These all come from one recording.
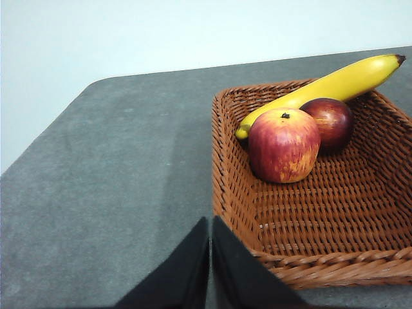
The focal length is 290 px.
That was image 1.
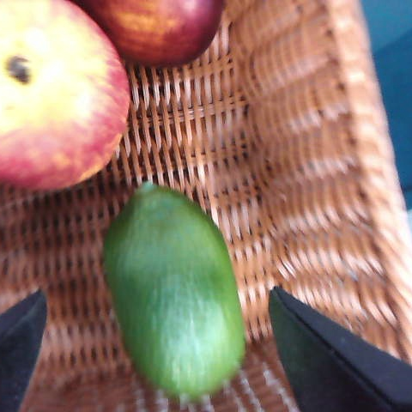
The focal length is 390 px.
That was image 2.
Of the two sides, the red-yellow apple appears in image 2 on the left.
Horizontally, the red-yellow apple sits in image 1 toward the right.
